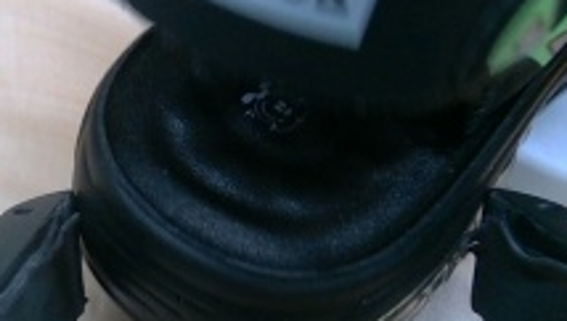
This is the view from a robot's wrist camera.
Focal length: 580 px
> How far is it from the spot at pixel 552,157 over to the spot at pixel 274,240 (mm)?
87 mm
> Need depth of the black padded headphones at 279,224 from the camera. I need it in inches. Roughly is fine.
3 in
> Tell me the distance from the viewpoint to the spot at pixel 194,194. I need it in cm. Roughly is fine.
8 cm
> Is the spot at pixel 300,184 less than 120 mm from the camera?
Yep
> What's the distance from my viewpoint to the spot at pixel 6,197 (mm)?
120 mm
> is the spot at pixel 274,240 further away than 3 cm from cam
Yep
